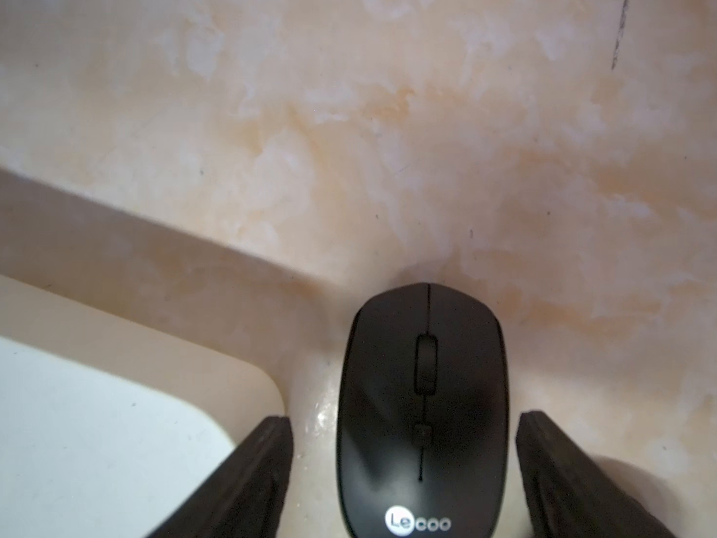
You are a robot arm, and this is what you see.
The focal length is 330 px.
Operator: Quick one: depth of the black mouse, in m?
Robot: 0.096 m.
Operator: which direction should the robot hand go, and how much, to face the black mouse straight on
(in m)
Robot: 0.006 m to the right / 0.002 m up.
